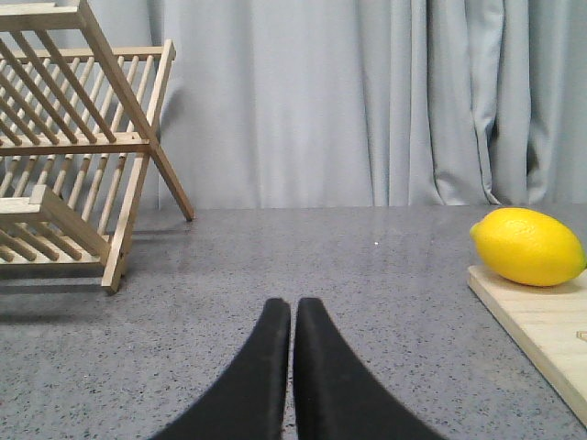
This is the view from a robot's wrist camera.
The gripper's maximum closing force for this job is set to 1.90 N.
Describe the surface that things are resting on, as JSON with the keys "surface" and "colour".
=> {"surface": "speckled countertop", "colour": "grey"}
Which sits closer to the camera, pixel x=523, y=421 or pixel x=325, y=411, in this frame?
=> pixel x=325, y=411
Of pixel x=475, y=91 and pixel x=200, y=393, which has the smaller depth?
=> pixel x=200, y=393
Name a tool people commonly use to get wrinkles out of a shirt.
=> A clothes iron
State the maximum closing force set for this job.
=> The maximum closing force is set to 1.90 N.
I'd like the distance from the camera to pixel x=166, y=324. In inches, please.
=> about 15.4 in
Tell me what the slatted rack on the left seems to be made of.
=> The slatted rack seems to be made of wood.
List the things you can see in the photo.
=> There is a slatted rack, a yellow fruit that looks like a lemon, a pale board, a speckled grey counter and a light grey curtain.
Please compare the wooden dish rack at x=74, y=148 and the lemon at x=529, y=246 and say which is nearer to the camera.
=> the lemon
